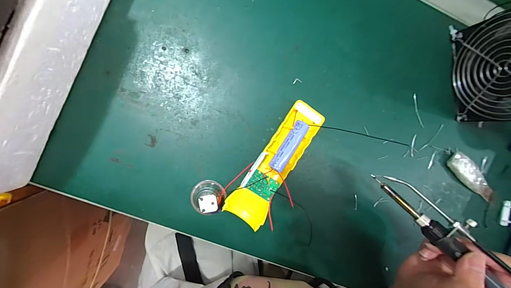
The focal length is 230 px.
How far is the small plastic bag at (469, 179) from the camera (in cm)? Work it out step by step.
Opposite edges: (451, 155), (492, 199)
True size ≈ 8.6 cm
Size in pixels = √((492 - 451)² + (199 - 155)²) = 60 px
Depth = focal length × true size / size in pixels = 230 × 8.6 / 60 = 33.0 cm
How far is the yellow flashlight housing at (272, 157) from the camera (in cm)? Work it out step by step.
Opposite edges: (309, 105), (240, 218)
True size ≈ 16.4 cm
Size in pixels = √((309 - 240)² + (218 - 105)²) = 132 px
Depth = focal length × true size / size in pixels = 230 × 16.4 / 132 = 28.6 cm
